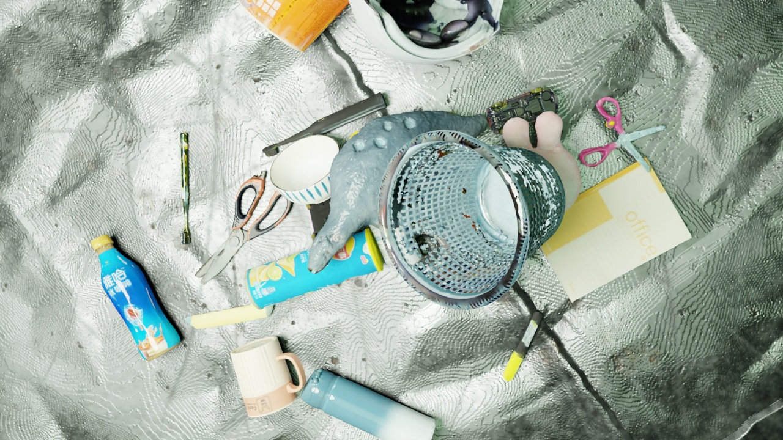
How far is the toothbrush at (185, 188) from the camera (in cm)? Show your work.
Opposite edges: (184, 132), (186, 244)
Actual size across the line of sight ≈ 18.6 cm
Size in the image = √((186 - 184)² + (244 - 132)²) = 112 px
Focal length ≈ 560 px
Distance from the camera = focal length × actual size / size in the image = 560 × 18.6 / 112 = 93.0 cm
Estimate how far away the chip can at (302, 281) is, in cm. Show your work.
Opposite edges: (248, 292), (378, 247)
Actual size across the line of sight ≈ 21.8 cm
Size in the image = √((378 - 248)² + (292 - 247)²) = 138 px
Distance from the camera = focal length × actual size / size in the image = 560 × 21.8 / 138 = 88.5 cm
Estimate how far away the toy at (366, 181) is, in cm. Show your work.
Opposite edges: (309, 269), (484, 115)
Actual size across the line of sight ≈ 33.9 cm
Size in the image = √((484 - 309)² + (269 - 115)²) = 233 px
Distance from the camera = focal length × actual size / size in the image = 560 × 33.9 / 233 = 81.5 cm
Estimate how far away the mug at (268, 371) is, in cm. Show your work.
Opposite edges: (258, 339), (280, 410)
Actual size across the line of sight ≈ 11.9 cm
Size in the image = √((280 - 258)² + (410 - 339)²) = 74 px
Distance from the camera = focal length × actual size / size in the image = 560 × 11.9 / 74 = 90.1 cm
